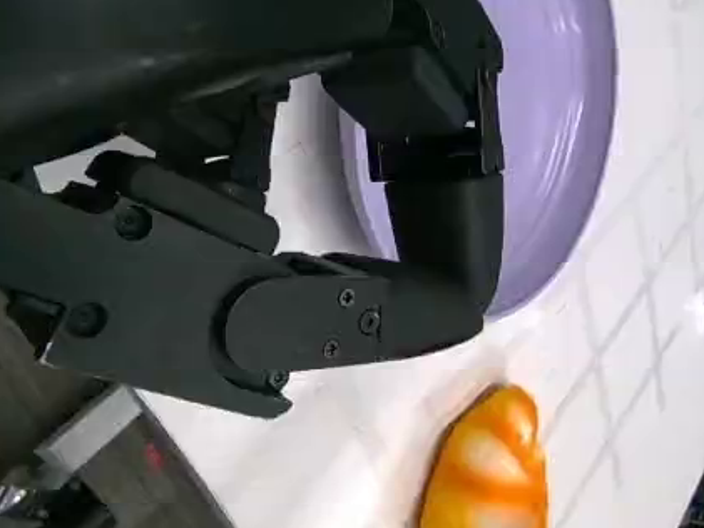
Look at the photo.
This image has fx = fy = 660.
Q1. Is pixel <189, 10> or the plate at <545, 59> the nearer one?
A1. Pixel <189, 10>

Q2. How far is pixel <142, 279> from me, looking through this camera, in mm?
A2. 80 mm

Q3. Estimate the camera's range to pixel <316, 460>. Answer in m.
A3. 0.297 m

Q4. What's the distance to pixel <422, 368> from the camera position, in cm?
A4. 33.7 cm

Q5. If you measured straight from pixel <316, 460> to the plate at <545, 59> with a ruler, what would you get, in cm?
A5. 22.8 cm

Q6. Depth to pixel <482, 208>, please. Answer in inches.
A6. 4.8 in

